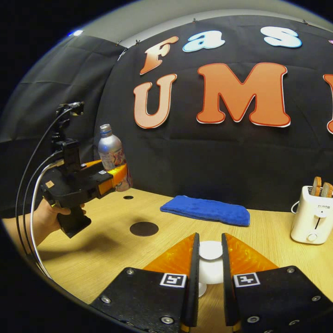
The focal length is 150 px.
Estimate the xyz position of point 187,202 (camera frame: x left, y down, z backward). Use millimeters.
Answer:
(-92, 183, -646)

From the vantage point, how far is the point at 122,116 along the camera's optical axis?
0.947 meters

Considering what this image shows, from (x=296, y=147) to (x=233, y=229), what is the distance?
1.357 ft

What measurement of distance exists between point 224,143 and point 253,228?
0.397 metres

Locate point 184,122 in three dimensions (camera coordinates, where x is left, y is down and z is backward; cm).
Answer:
(-7.4, -23.3, -66.2)

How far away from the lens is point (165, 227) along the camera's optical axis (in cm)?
48.3

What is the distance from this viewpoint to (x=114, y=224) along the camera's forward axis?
50.4 cm

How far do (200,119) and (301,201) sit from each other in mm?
537

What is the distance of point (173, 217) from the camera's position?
0.567m

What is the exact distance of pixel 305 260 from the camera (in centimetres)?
16.7

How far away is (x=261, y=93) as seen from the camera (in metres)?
0.414

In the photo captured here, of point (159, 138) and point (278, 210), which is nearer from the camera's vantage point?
point (278, 210)

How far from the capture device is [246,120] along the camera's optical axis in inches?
19.07

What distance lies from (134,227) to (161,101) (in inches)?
26.47

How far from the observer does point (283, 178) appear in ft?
1.412

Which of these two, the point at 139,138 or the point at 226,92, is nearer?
the point at 226,92
